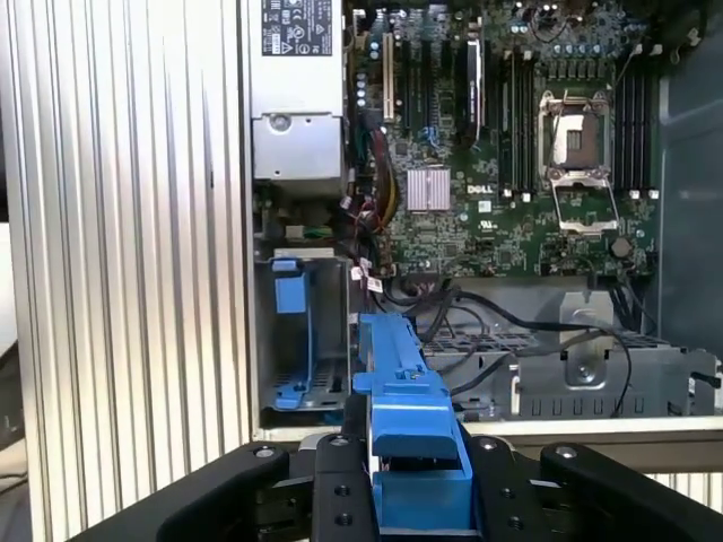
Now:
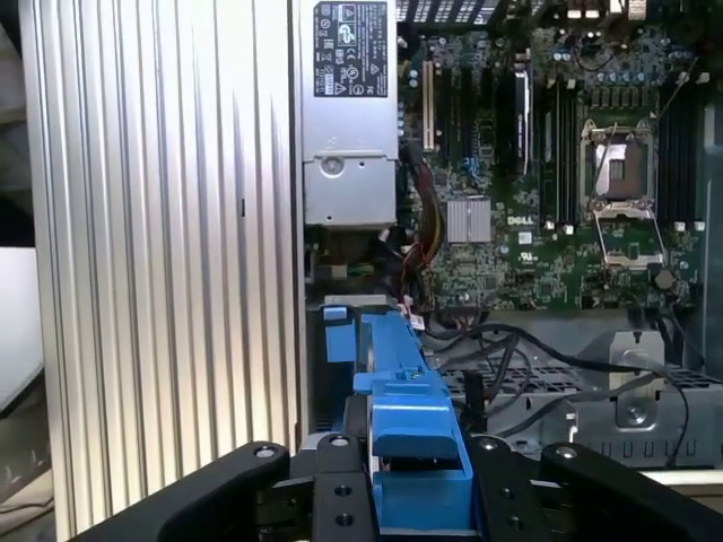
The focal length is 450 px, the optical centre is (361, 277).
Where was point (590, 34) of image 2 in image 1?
[546, 7]
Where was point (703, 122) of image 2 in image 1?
[658, 94]
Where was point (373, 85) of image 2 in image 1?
[318, 44]
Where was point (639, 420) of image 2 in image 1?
[589, 379]
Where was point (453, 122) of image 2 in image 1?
[413, 93]
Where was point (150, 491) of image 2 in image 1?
[121, 456]
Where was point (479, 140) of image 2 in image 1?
[439, 111]
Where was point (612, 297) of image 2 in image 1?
[570, 264]
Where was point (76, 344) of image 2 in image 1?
[48, 312]
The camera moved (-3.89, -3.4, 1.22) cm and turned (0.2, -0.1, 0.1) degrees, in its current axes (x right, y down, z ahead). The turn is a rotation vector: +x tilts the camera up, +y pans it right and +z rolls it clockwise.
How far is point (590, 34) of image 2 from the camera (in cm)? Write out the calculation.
Same point in image 1: (546, 7)
Lens distortion: small
Corrected for the turn = (546, 7) rotated by (-0.2, 0.1, -0.1) degrees = (546, 9)
Shift in x = 546 - 590 = -44 px
Pixels from centre = 546 - 361 = 185 px
Depth = (focal length * move right - pixels from centre * move ahead) / shift = (450 * (-3.89) - 185 * 1.22) / (-44) = (-1750.5 - 225.7) / (-44) = -1976.2 / (-44) = 44.9 cm
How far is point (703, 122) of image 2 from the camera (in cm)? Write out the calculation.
Same point in image 1: (658, 94)
Lens distortion: small
Corrected for the turn = (658, 94) rotated by (-0.2, 0.1, -0.1) degrees = (658, 95)
Shift in x = 658 - 703 = -45 px
Pixels from centre = 658 - 361 = 297 px
Depth = (focal length * move right - pixels from centre * move ahead) / shift = (450 * (-3.89) - 297 * 1.22) / (-45) = (-1750.5 - 362.34) / (-45) = -2112.84 / (-45) = 47.0 cm
